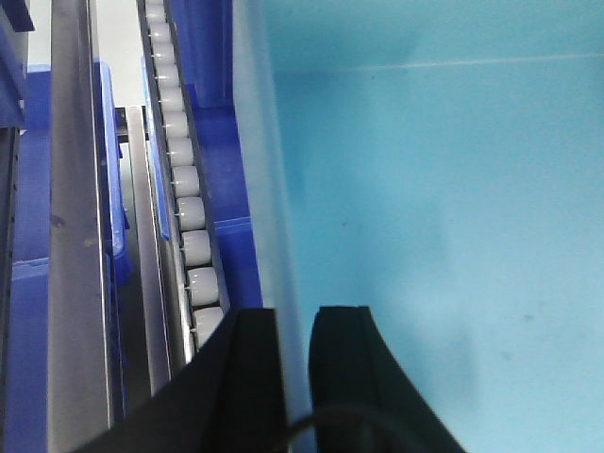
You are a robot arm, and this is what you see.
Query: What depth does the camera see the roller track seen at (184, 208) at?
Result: 40.8 cm
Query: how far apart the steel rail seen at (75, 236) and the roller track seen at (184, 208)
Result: 9.0 cm
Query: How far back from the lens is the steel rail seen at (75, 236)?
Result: 35.4 cm
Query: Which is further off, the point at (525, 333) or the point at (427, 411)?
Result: the point at (525, 333)
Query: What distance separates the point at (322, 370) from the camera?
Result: 8.7 cm
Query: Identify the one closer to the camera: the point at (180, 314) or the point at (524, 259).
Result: the point at (524, 259)
